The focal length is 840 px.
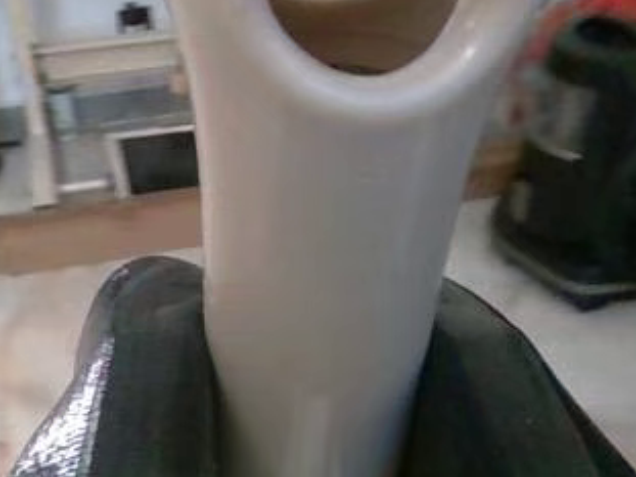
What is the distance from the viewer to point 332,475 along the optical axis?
0.078 meters

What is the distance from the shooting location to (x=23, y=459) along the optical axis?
0.063 metres

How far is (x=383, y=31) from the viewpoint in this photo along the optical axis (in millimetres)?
67

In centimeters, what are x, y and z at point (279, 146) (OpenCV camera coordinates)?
(-0.3, -0.7, 6.0)

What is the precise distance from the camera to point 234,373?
7.2cm

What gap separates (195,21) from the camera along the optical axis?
0.189 ft

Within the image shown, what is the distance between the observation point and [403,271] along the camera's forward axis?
2.60 inches

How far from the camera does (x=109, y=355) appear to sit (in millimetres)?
70

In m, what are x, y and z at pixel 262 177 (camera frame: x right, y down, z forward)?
(-0.004, -0.005, 0.062)

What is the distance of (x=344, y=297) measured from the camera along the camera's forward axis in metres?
0.065

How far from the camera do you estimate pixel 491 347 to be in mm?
77

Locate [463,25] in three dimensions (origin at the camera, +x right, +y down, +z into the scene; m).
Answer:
(0.010, -0.015, 0.061)
